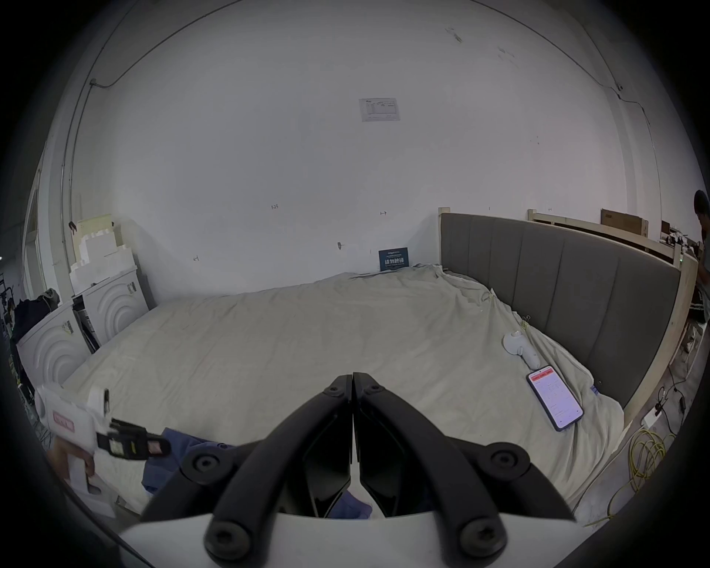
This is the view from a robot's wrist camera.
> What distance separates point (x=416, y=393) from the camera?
39.5 centimeters, roughly.
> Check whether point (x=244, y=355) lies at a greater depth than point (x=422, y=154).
no
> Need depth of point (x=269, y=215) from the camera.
Roughly 111.6 centimeters from the viewpoint.
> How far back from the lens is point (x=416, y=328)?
Roughly 60.1 centimeters.
